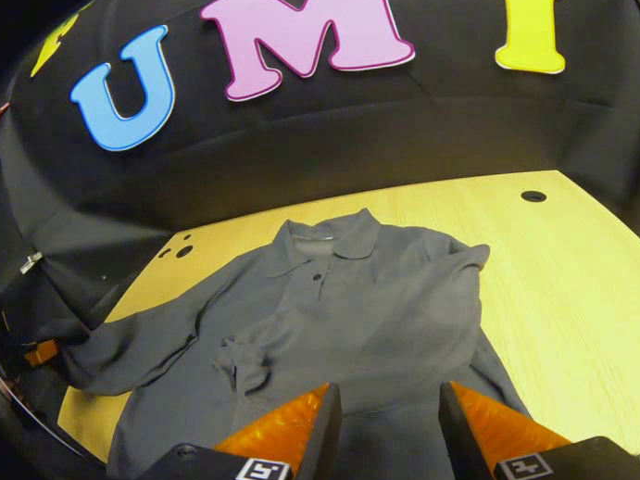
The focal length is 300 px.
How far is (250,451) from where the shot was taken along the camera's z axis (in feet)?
0.26

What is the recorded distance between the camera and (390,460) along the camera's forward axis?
0.615ft

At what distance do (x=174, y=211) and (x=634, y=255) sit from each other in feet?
3.42

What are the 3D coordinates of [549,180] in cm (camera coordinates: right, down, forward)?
(52.6, -17.7, 53.4)

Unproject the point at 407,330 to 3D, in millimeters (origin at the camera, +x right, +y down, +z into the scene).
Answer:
(84, 101, 272)

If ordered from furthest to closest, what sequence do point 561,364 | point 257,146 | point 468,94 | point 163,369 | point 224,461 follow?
point 257,146, point 468,94, point 163,369, point 561,364, point 224,461

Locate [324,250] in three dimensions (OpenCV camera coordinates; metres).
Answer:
(0.008, 0.021, 0.534)

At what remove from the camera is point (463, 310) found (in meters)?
0.25

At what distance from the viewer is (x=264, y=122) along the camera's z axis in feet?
1.86

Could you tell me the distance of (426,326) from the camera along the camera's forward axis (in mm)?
258

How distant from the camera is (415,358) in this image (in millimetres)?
246

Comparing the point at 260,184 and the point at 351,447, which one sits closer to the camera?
the point at 351,447

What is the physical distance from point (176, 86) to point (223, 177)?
284 millimetres

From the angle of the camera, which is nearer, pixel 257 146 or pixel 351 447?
pixel 351 447

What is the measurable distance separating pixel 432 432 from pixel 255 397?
0.641 feet

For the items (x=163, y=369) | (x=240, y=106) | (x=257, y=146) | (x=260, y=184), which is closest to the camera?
(x=163, y=369)

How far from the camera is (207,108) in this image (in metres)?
0.54

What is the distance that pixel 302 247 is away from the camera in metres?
0.56

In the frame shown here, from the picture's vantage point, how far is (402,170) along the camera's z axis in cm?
63.9

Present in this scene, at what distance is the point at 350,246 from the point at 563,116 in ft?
1.92

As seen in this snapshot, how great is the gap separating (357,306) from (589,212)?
19.32 inches

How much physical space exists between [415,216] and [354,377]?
38.8 centimetres
